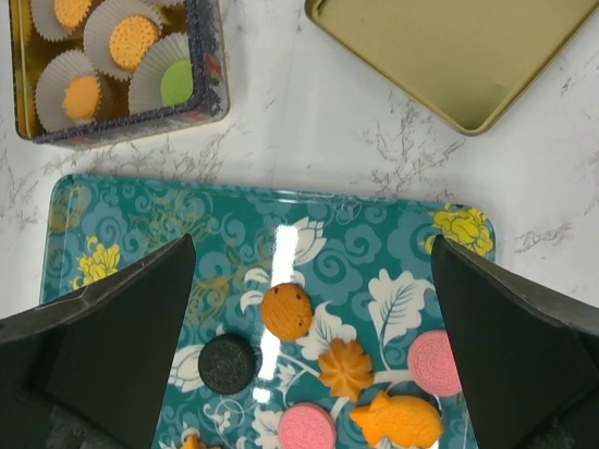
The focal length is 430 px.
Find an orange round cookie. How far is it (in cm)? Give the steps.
Location: (285, 308)
Edge pixels: (274, 287), (300, 337)
Apparent span = sqrt((300 - 274)^2 + (337 - 287)^2) = 56 px
True span ≈ 4.2 cm
Depth = focal length * true span / apparent span = 430 * 4.2 / 56 = 32.2 cm
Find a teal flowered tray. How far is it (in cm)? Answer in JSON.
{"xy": [359, 256], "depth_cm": 32.0}
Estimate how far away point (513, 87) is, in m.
0.301
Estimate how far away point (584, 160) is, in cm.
28.8
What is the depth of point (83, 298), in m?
0.092
